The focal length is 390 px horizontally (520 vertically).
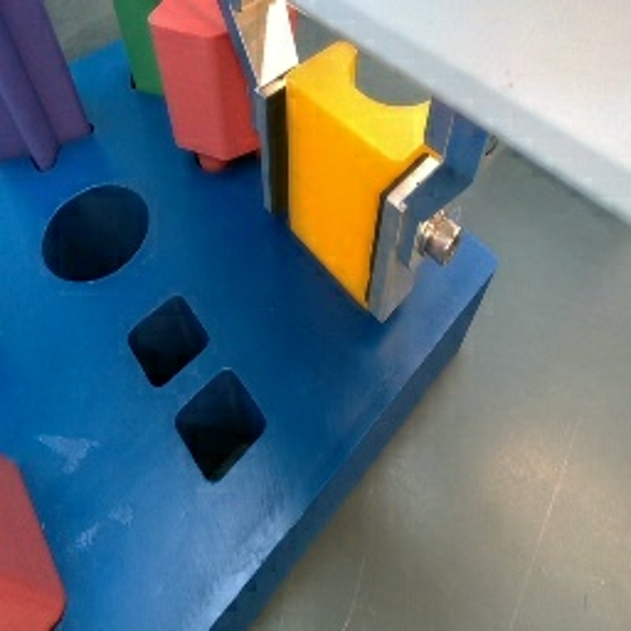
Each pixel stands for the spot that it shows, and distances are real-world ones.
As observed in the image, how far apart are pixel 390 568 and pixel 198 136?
15.5cm

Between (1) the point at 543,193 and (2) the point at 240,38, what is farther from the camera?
(1) the point at 543,193

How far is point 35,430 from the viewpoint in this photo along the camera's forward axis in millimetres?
124

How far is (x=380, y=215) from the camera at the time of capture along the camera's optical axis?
0.119 m

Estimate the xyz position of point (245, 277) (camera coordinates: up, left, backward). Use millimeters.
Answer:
(12, 25, -153)

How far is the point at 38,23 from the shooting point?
158mm

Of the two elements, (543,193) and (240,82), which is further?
(543,193)

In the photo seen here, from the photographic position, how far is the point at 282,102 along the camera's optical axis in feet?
0.427

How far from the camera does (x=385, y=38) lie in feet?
0.243

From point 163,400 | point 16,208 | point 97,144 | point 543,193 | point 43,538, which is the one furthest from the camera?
point 543,193

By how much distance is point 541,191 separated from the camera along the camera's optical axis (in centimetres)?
25.4

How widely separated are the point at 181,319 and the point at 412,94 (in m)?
0.237

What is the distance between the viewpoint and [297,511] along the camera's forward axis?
4.50 inches

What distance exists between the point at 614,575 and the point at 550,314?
3.85 inches

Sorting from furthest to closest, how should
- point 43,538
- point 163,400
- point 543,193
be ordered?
point 543,193
point 163,400
point 43,538

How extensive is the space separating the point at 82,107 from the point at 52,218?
0.049m

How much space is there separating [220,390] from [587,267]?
21.9 centimetres

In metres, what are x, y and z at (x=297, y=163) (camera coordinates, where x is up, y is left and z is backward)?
(0.042, 0.004, -0.139)

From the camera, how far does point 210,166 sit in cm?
17.7

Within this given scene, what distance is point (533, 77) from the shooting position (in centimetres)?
6.1

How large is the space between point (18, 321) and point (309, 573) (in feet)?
0.434

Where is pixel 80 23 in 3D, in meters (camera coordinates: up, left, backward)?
(0.153, 0.157, -0.264)

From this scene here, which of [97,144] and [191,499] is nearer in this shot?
[191,499]
